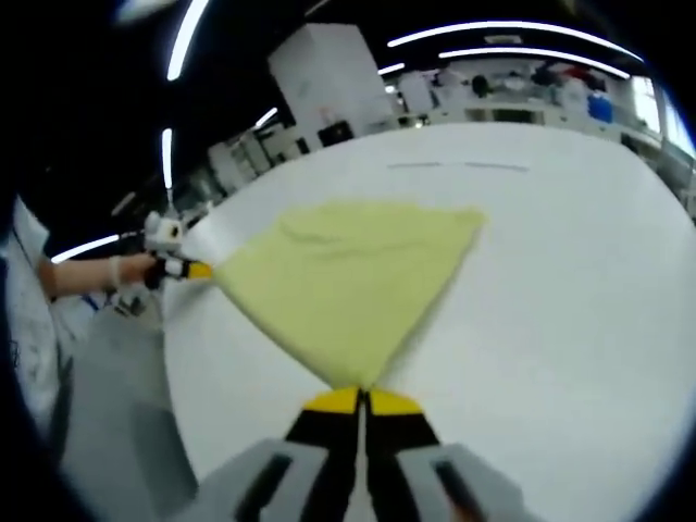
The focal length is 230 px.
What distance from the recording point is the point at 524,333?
114 millimetres

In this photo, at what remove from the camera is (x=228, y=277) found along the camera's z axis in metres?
0.323

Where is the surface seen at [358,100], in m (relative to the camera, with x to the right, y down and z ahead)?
(0.001, -2.186, 2.142)

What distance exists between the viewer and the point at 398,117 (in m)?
2.029

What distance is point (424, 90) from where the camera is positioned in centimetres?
162.9

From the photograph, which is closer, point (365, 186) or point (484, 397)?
point (484, 397)

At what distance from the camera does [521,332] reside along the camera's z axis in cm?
11.6

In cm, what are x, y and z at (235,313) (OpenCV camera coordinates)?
(-15.0, 4.1, 24.8)

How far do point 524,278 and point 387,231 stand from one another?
0.154 meters

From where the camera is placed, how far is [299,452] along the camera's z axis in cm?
5.3

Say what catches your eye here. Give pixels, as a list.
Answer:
- white pillar (326,71)

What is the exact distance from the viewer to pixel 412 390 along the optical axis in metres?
0.120

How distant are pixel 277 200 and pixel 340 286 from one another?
0.515 meters

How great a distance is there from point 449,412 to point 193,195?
228.48 inches

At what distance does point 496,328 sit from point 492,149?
45.7cm

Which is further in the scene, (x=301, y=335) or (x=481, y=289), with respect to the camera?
(x=301, y=335)

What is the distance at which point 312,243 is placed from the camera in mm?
297
